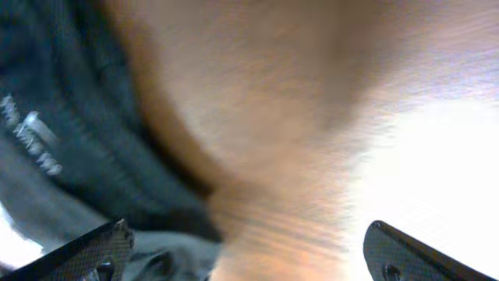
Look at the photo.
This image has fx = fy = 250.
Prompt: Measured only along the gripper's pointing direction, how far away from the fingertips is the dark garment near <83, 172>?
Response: approximately 7.0 centimeters

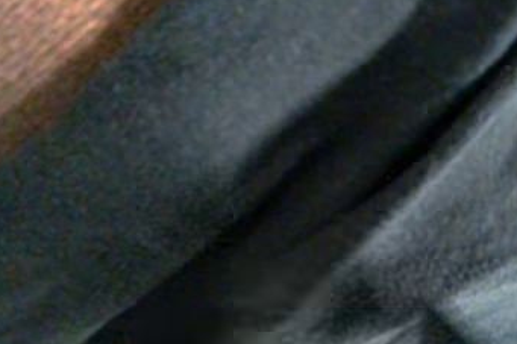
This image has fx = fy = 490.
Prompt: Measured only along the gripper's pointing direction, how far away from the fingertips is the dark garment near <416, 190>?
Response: approximately 1.6 centimeters

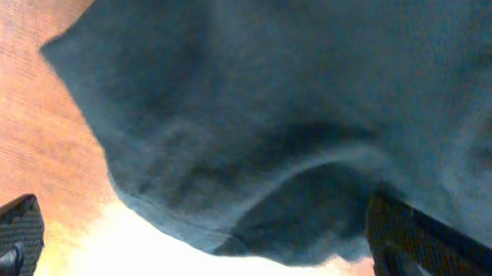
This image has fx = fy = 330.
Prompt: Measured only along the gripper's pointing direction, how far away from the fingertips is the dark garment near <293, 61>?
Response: approximately 5.8 centimeters

